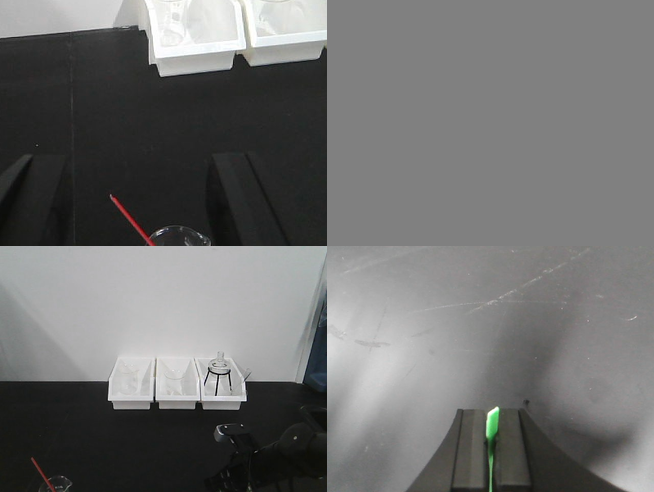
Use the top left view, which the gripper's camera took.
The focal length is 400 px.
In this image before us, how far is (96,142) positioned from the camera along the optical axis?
56.9 cm

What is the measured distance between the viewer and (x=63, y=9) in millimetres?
791

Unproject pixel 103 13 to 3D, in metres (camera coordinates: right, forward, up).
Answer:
(-0.124, 0.814, 0.226)

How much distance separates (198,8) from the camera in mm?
812

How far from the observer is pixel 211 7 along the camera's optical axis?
755mm

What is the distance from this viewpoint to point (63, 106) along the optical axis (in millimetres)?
631

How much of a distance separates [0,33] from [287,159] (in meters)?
0.598

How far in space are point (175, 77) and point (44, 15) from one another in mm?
313

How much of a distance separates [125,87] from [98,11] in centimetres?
23.0

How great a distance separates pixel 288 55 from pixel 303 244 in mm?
669

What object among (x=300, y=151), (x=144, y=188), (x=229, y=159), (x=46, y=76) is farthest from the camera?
(x=46, y=76)

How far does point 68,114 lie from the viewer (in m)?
0.615

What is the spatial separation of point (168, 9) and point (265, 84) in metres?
0.247

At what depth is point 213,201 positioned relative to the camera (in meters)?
0.110

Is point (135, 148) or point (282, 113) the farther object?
point (282, 113)

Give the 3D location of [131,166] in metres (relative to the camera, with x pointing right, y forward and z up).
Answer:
(-0.042, 0.535, -0.057)

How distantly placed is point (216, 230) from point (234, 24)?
1.944 feet

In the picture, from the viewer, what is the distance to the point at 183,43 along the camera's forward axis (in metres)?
0.772

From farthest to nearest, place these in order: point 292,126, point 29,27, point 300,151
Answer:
point 29,27 > point 292,126 > point 300,151

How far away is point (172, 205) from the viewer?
489 millimetres

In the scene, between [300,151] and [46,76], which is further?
[46,76]

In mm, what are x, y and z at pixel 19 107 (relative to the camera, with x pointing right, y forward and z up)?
(-227, 628, 23)

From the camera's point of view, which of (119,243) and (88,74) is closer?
(119,243)
